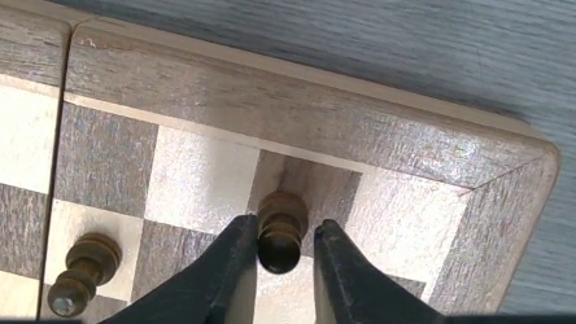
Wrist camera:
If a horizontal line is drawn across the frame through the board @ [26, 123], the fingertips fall below it.
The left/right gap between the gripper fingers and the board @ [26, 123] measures 7cm left.
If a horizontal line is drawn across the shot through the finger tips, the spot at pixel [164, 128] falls above it.
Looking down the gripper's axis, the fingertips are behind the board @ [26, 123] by 3cm.
